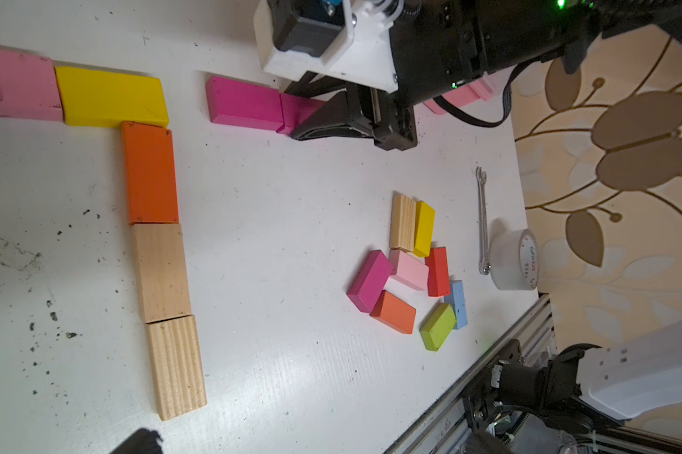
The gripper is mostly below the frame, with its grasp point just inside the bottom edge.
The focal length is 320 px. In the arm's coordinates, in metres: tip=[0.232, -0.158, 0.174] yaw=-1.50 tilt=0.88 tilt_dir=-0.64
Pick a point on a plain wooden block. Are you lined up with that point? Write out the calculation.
Plain wooden block: at (160, 271)
Spot straight below the gripper: (177, 376)
Gap right in the image ~ -0.016 m
Gap up in the image ~ 0.063 m
Image right, in the arm's axes = (cos(yaw), sin(yaw)) = (cos(-1.50), sin(-1.50)) = (0.071, -0.997)
Image up, in the arm's axes = (-sin(yaw), cos(yaw)) = (0.997, 0.071)
Move = gap right * image right + gap up * image up = -0.016 * (0.071, -0.997) + 0.063 * (0.997, 0.071) = (0.062, 0.020) m
Goal = tip + move = (0.232, -0.158) + (0.062, 0.020) = (0.294, -0.138) m
Distance to move = sqrt(0.062**2 + 0.020**2) = 0.065 m
Lined up (within 0.02 m)? 0.065 >= 0.02, so no
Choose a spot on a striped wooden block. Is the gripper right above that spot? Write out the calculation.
Striped wooden block: at (177, 368)
Spot straight below the gripper: (177, 376)
Gap right in the image ~ 0.000 m
Gap up in the image ~ 0.004 m
Image right, in the arm's axes = (cos(yaw), sin(yaw)) = (cos(-1.50), sin(-1.50)) = (0.071, -0.997)
Image up, in the arm's axes = (-sin(yaw), cos(yaw)) = (0.997, 0.071)
Move = gap right * image right + gap up * image up = 0.000 * (0.071, -0.997) + 0.004 * (0.997, 0.071) = (0.004, 0.000) m
Goal = tip + move = (0.232, -0.158) + (0.004, 0.000) = (0.236, -0.158) m
Distance to move = sqrt(0.004**2 + 0.000**2) = 0.004 m
Lined up (within 0.02 m)? 0.004 < 0.02, so yes
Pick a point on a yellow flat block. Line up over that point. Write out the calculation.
Yellow flat block: at (110, 98)
Spot straight below the gripper: (177, 376)
Gap right in the image ~ -0.051 m
Gap up in the image ~ 0.161 m
Image right, in the arm's axes = (cos(yaw), sin(yaw)) = (cos(-1.50), sin(-1.50)) = (0.071, -0.997)
Image up, in the arm's axes = (-sin(yaw), cos(yaw)) = (0.997, 0.071)
Move = gap right * image right + gap up * image up = -0.051 * (0.071, -0.997) + 0.161 * (0.997, 0.071) = (0.157, 0.062) m
Goal = tip + move = (0.232, -0.158) + (0.157, 0.062) = (0.389, -0.096) m
Distance to move = sqrt(0.157**2 + 0.062**2) = 0.169 m
Lined up before the move (within 0.02 m)? 0.169 >= 0.02, so no
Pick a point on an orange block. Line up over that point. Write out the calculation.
Orange block: at (150, 175)
Spot straight below the gripper: (177, 376)
Gap right in the image ~ -0.025 m
Gap up in the image ~ 0.121 m
Image right, in the arm's axes = (cos(yaw), sin(yaw)) = (cos(-1.50), sin(-1.50)) = (0.071, -0.997)
Image up, in the arm's axes = (-sin(yaw), cos(yaw)) = (0.997, 0.071)
Move = gap right * image right + gap up * image up = -0.025 * (0.071, -0.997) + 0.121 * (0.997, 0.071) = (0.119, 0.034) m
Goal = tip + move = (0.232, -0.158) + (0.119, 0.034) = (0.351, -0.124) m
Distance to move = sqrt(0.119**2 + 0.034**2) = 0.124 m
Lined up before the move (within 0.02 m)? 0.124 >= 0.02, so no
